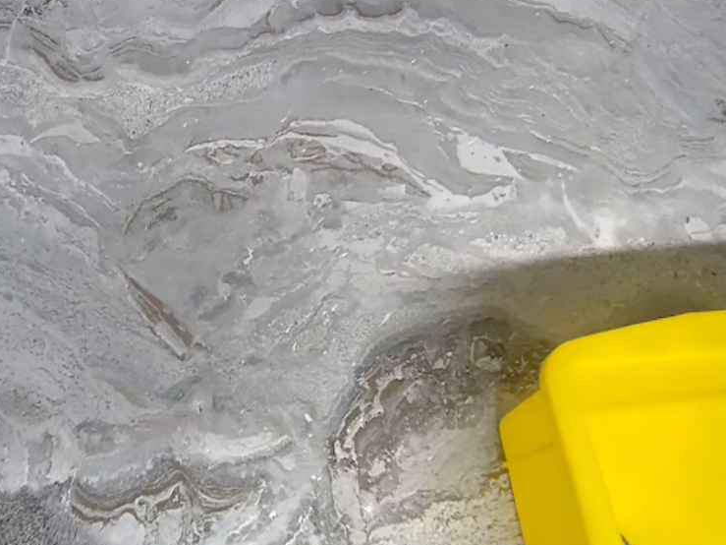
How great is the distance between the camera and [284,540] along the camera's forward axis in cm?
28.4

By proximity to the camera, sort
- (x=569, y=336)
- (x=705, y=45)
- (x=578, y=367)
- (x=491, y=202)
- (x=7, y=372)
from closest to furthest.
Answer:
(x=578, y=367) → (x=7, y=372) → (x=569, y=336) → (x=491, y=202) → (x=705, y=45)

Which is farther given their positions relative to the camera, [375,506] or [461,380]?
[461,380]

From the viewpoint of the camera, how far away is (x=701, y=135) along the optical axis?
402mm

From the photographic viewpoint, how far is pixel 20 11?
383 millimetres

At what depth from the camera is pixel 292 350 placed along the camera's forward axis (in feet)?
1.049

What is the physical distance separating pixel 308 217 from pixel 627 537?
199mm

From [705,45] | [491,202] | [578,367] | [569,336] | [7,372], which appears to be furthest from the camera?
[705,45]

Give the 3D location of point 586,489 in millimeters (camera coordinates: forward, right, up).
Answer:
(238, 72, -70)

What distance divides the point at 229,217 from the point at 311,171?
0.166 ft

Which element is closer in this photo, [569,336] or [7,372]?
[7,372]

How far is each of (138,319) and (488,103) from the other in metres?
0.219

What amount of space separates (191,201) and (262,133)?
0.178 feet

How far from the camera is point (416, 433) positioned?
12.30 inches

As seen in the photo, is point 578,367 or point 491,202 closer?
point 578,367

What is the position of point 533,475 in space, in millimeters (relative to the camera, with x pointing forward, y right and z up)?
(279, 66, -78)

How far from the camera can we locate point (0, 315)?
0.306m

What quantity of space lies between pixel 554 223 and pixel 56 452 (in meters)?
0.270

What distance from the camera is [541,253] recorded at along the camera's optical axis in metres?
0.361

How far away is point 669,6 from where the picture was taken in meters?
0.436

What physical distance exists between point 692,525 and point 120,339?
26.8cm

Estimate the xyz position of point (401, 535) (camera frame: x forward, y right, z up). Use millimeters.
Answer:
(293, 15, -110)

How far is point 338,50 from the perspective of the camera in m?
0.397
